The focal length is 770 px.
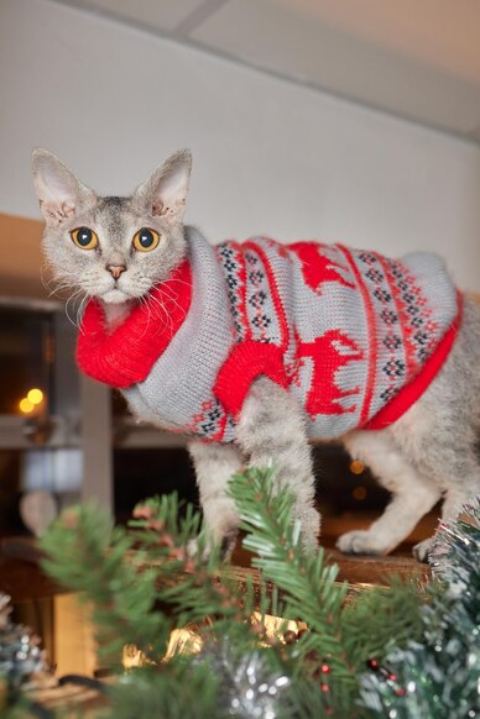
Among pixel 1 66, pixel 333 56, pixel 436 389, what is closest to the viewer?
pixel 436 389

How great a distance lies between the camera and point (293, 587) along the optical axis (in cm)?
36

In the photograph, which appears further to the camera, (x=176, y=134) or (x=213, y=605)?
(x=176, y=134)

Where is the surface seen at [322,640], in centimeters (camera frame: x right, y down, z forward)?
(4, 13, 36)

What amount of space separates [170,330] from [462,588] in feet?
1.38

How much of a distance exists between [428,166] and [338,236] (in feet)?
1.03

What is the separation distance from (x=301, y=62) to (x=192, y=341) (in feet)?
2.85

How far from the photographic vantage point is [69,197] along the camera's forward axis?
2.54 feet

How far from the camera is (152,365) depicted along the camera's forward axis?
730 millimetres

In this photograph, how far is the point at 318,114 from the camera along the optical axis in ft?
4.91

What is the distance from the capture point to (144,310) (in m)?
0.74

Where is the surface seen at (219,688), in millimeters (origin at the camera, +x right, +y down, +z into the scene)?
(-9, 138, 321)

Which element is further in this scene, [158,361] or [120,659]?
[158,361]

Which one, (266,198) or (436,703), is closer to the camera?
(436,703)

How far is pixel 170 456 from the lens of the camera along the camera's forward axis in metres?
2.25

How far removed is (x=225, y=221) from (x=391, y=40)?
1.39ft

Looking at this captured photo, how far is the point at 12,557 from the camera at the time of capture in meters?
1.03

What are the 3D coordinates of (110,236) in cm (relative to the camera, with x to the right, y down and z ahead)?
(-13, -12, 74)

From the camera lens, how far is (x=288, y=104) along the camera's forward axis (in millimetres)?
1456

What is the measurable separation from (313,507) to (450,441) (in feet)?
0.65

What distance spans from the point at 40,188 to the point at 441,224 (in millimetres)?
1139

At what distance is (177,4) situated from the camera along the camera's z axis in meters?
1.22

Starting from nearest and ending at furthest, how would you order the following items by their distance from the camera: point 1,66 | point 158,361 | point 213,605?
point 213,605
point 158,361
point 1,66
